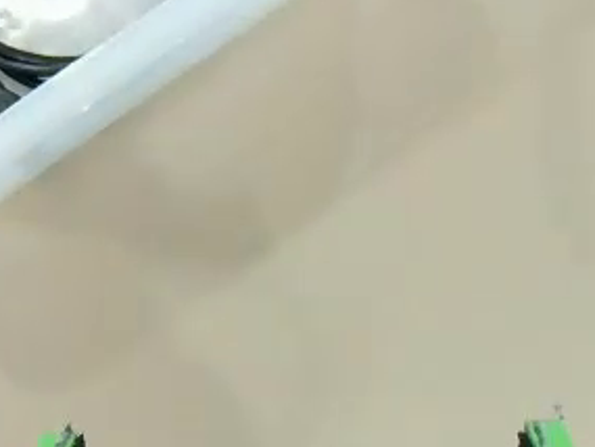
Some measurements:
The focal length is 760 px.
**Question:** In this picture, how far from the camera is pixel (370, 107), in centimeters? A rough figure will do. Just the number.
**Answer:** 42

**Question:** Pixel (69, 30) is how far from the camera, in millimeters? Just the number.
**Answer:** 400

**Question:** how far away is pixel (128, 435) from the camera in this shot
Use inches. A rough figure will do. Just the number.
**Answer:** 15

